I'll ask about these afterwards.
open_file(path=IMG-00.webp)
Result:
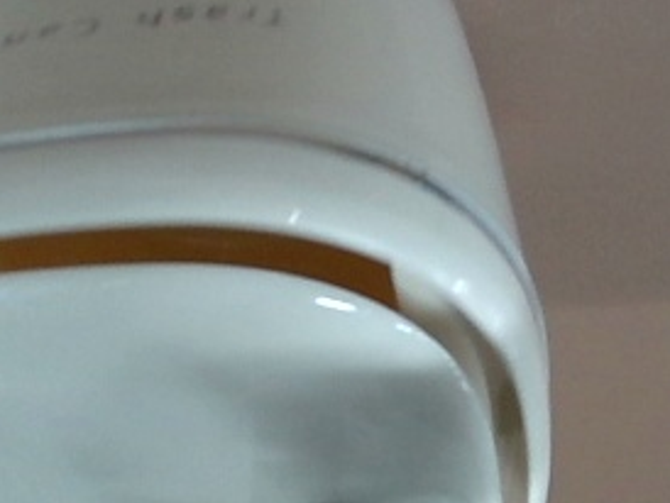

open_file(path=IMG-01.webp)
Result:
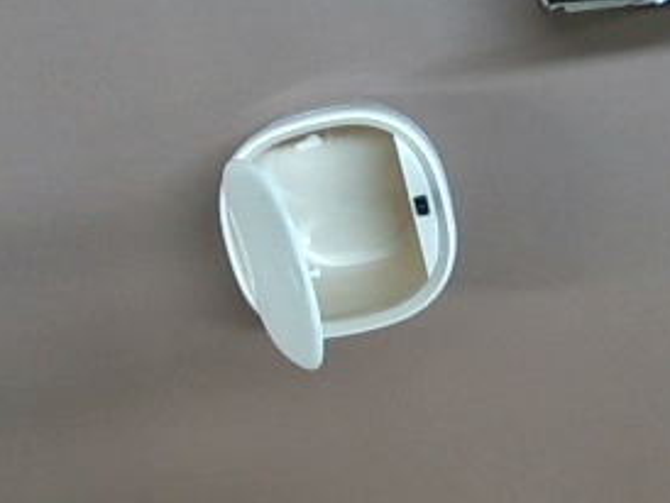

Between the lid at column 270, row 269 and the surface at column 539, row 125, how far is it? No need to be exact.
~9 in
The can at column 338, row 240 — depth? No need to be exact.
~23 in
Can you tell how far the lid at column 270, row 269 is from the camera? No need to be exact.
~22 in
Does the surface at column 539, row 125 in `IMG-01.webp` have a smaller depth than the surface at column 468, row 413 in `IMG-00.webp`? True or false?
false
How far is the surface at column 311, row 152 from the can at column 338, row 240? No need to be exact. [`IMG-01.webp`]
~2 in
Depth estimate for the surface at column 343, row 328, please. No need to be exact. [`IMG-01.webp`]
~22 in
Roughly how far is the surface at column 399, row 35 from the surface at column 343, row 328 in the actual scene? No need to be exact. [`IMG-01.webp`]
~9 in
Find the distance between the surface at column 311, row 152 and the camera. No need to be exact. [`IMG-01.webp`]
~22 in
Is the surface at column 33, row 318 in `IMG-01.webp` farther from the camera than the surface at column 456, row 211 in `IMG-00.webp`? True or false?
true
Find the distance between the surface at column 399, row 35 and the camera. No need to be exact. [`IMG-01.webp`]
~26 in
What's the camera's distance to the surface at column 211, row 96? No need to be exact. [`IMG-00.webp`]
~6 in
